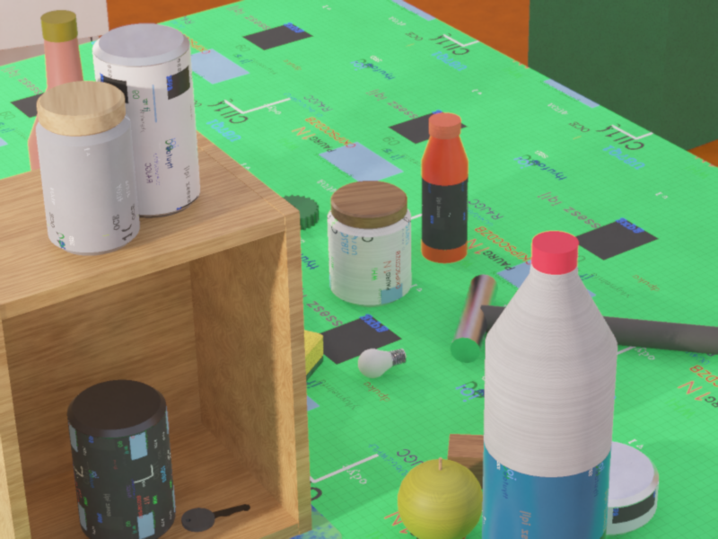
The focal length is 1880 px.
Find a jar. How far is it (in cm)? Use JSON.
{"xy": [369, 243], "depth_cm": 170.9}
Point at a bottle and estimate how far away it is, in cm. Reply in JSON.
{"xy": [548, 405], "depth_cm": 123.4}
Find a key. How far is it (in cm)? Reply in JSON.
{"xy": [206, 516], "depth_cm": 145.8}
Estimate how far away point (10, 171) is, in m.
2.00
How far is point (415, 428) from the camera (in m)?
1.58
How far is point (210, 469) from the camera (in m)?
1.52
